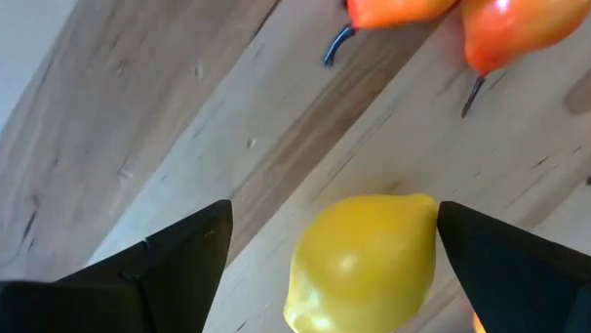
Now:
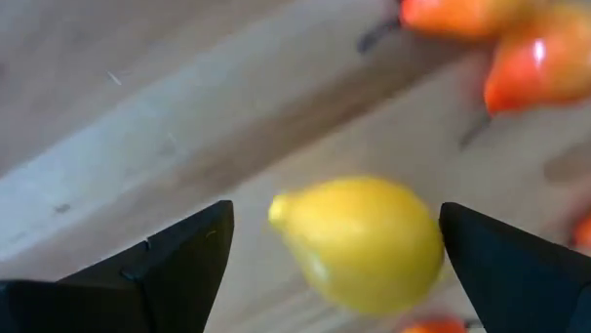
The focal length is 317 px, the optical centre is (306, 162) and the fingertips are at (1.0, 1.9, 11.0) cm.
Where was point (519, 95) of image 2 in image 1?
[500, 51]
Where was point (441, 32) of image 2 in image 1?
[393, 24]
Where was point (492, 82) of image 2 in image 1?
[470, 47]
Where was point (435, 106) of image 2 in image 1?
[422, 89]
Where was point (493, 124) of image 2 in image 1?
[487, 83]
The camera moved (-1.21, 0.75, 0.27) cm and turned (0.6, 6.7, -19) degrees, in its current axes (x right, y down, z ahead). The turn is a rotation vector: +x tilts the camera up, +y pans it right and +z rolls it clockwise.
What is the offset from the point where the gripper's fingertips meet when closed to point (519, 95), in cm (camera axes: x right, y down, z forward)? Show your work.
Same point in image 1: (500, 51)
Lens distortion: small
Corrected for the turn = (500, 51) rotated by (-0.6, -6.7, 19) degrees = (475, 120)
Shift in x = 475 - 519 = -44 px
Pixels from centre = 475 - 306 = 169 px
Depth = (focal length * move right - pixels from centre * move ahead) / shift = (317 * (-1.21) - 169 * 0.27) / (-44) = (-383.57 - 45.63) / (-44) = -429.2 / (-44) = 9.8 cm
Right of the camera = (x - centre x) * depth / focal length = (519 - 306) * 9.8 / 317 = 6.6 cm
Down from the camera = (y - centre y) * depth / focal length = (95 - 162) * 9.8 / 317 = -2.1 cm
Offset = (right, down, depth) - fingertips = (6.6, -2.1, 9.8) - (1.0, 1.9, 11.0) = (5.6, -4.0, -1.2) cm
Between the fingers? no
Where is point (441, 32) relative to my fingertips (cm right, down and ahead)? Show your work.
Same point in image 1: (393, 24)
Lens distortion: small
Corrected for the turn = (393, 24) rotated by (-0.6, -6.7, 19) degrees = (392, 61)
Shift in x = 392 - 441 = -49 px
Pixels from centre = 392 - 306 = 86 px
Depth = (focal length * move right - pixels from centre * move ahead) / shift = (317 * (-1.21) - 86 * 0.27) / (-49) = (-383.57 - 23.22) / (-49) = -406.79 / (-49) = 8.3 cm
Right of the camera = (x - centre x) * depth / focal length = (441 - 306) * 8.3 / 317 = 3.5 cm
Down from the camera = (y - centre y) * depth / focal length = (32 - 162) * 8.3 / 317 = -3.4 cm
Offset = (right, down, depth) - fingertips = (3.5, -3.4, 8.3) - (1.0, 1.9, 11.0) = (2.5, -5.3, -2.7) cm
Between the fingers? no
